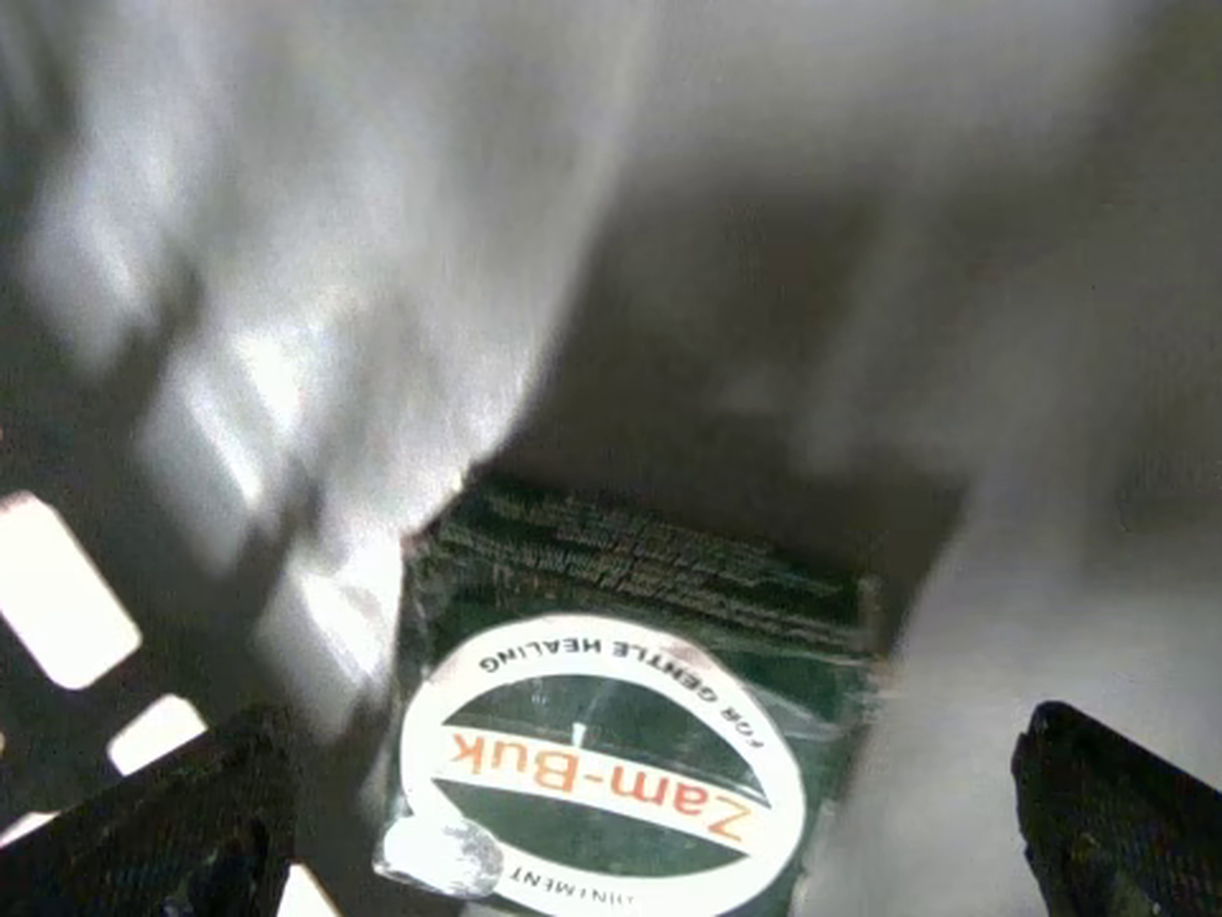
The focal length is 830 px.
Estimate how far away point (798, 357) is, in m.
0.116
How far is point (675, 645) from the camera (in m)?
0.104
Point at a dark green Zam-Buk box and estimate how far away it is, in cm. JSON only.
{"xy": [635, 678], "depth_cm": 10.7}
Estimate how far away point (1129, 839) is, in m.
0.068
